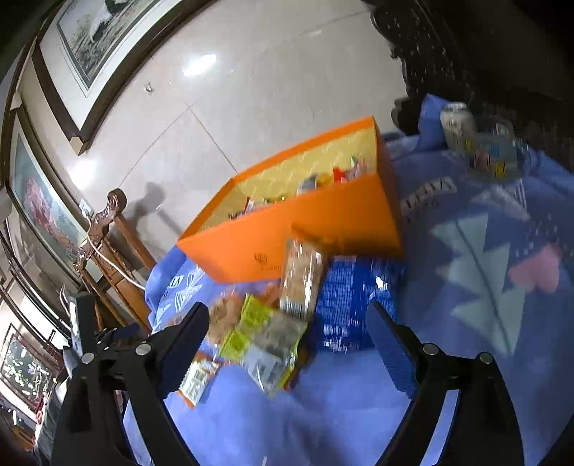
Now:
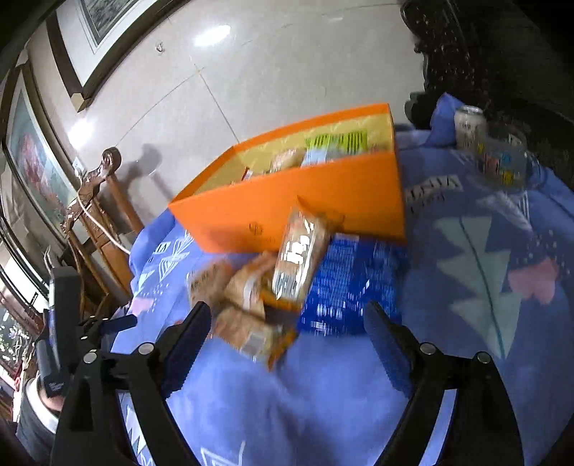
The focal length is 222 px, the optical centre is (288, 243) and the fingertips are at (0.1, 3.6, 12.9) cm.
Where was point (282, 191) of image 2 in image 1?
[282, 221]
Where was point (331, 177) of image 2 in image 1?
[324, 203]
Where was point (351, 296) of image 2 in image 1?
[353, 314]
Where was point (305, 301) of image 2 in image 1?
[312, 323]
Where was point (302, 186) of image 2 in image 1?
[298, 215]
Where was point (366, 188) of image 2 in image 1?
[358, 208]
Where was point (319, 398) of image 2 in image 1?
[332, 411]
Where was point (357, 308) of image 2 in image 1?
[361, 324]
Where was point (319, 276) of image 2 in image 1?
[322, 298]
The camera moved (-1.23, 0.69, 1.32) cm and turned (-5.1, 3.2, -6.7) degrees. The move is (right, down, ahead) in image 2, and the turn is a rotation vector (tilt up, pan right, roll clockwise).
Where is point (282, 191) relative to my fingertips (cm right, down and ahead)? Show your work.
Match in image 1: (282, 221)
Lens distortion: small
With the camera's turn undone = (282, 221) rotated by (5.1, -3.2, 6.7) degrees = (273, 199)
Parallax in x = 273 - 282 = -9 px, too small to triangulate
Depth by eye ≈ 21.3 cm
Right of the camera = (x - centre x) · depth / focal length = (282 - 288) · 21.3 / 222 = -0.6 cm
Down from the camera = (y - centre y) · depth / focal length = (191 - 243) · 21.3 / 222 = -5.0 cm
From the fingertips = (right, down, depth) - fingertips = (-0.6, -5.0, 21.3) - (0.1, 3.6, 12.9) = (-0.7, -8.6, 8.4) cm
Between the fingers? no
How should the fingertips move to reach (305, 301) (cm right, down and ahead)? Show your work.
Match in image 1: (312, 323)
Lens distortion: small
With the camera's turn undone = (312, 323) rotated by (5.1, -3.2, 6.7) degrees = (291, 303)
Parallax in x = 291 - 305 = -14 px
Pixels from centre = 291 - 288 = 3 px
Depth = (focal length · move right - pixels from centre · move ahead) / parallax = (222 · (-1.23) - 3 · 1.32) / (-14) = (-273.06 - 3.96) / (-14) = -277.02 / (-14) = 19.8 cm
Right of the camera ≈ 1.6 cm
Down from the camera ≈ 5.3 cm
From the fingertips = (right, down, depth) - fingertips = (1.6, 5.3, 19.8) - (0.1, 3.6, 12.9) = (1.5, 1.7, 6.9) cm
Between the fingers? no
